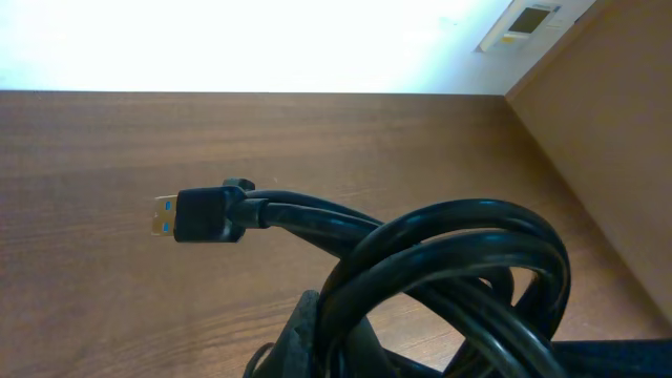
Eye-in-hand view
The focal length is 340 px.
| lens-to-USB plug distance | 11 cm. |
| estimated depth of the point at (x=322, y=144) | 63 cm. |
